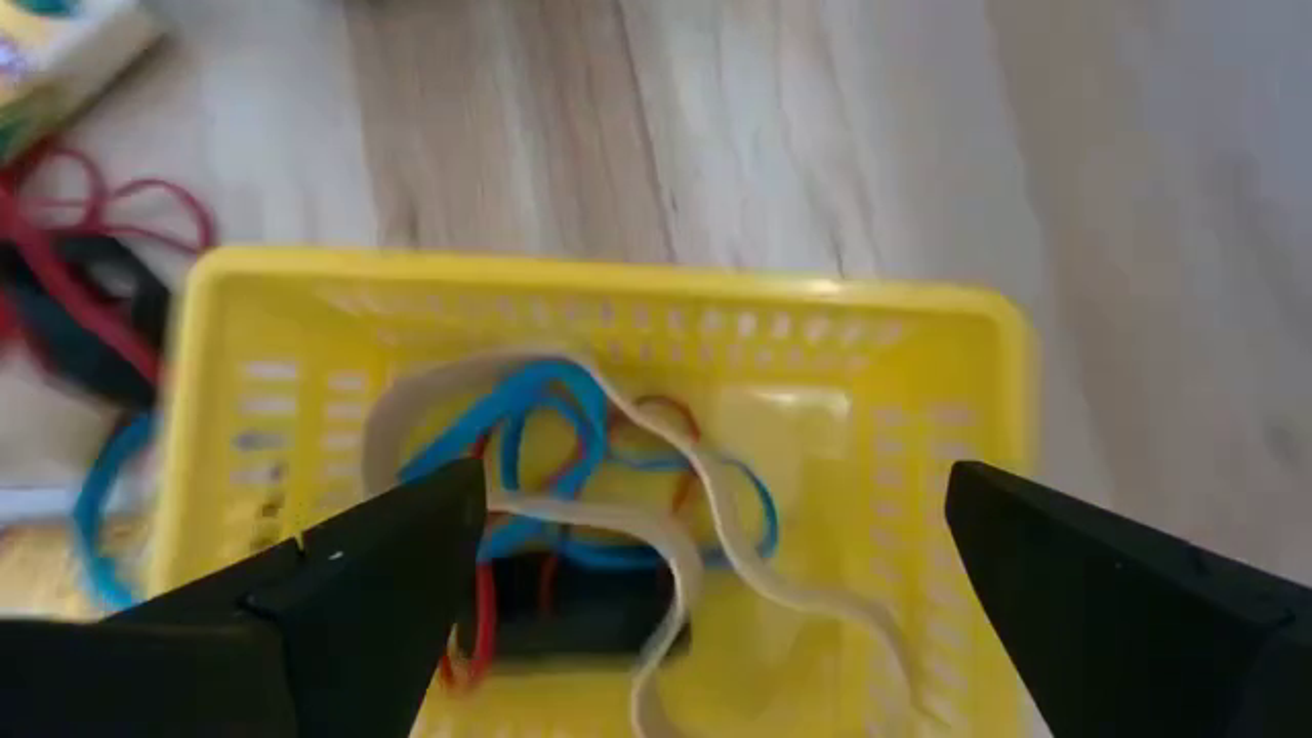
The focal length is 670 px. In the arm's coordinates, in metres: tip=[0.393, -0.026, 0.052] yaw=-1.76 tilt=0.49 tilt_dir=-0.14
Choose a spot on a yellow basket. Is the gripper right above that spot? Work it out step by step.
Yellow basket: at (857, 382)
Spot straight below the gripper: (706, 476)
Gap right in the image ≈ 0.037 m
Gap up in the image ≈ 0.022 m
Image right, in the arm's axes = (cos(yaw), sin(yaw)) = (cos(-1.76), sin(-1.76)) = (-0.188, -0.982)
Image up, in the arm's axes = (-sin(yaw), cos(yaw)) = (0.982, -0.188)
Move = gap right × image right + gap up × image up = 0.037 × (-0.188, -0.982) + 0.022 × (0.982, -0.188) = (0.015, -0.040) m
New position = tip + move = (0.393, -0.026) + (0.015, -0.040) = (0.408, -0.066) m
Distance to move = √(0.015² + (-0.040)²) = 0.043 m
Lined up (within 0.02 m)? 0.043 ≥ 0.02, so no
